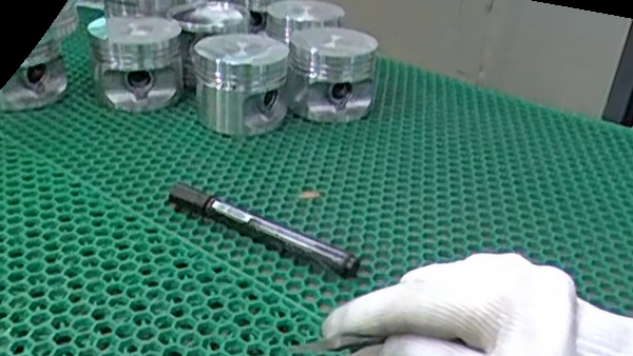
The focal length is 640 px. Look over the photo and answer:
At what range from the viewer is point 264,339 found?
34.2cm

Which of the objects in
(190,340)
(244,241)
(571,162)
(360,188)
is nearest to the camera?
(190,340)

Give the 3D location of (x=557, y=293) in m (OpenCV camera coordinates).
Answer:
(0.114, 0.055, 0.303)

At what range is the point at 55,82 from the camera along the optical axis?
0.566m

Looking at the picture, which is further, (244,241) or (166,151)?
(166,151)

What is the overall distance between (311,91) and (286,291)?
0.238 m

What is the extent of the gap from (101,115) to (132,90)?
0.113 feet

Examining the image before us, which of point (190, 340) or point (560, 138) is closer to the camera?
point (190, 340)

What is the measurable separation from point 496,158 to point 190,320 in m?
0.307

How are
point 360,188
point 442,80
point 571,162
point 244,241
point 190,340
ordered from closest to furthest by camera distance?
point 190,340 < point 244,241 < point 360,188 < point 571,162 < point 442,80

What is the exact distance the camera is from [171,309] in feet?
1.174

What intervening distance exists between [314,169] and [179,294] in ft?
0.565

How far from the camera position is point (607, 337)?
292mm

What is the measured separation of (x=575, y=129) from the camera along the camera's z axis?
592mm

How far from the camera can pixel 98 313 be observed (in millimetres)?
350

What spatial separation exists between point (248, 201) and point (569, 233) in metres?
0.229

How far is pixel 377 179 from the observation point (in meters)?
0.500

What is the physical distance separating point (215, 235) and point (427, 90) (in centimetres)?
29.7

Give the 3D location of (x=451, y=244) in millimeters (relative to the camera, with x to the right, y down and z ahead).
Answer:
(92, 46, 437)

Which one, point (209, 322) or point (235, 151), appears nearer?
point (209, 322)

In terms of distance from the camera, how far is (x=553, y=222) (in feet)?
1.528

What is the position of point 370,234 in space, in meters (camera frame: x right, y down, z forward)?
(0.037, 0.038, 0.433)

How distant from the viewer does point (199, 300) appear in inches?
14.35
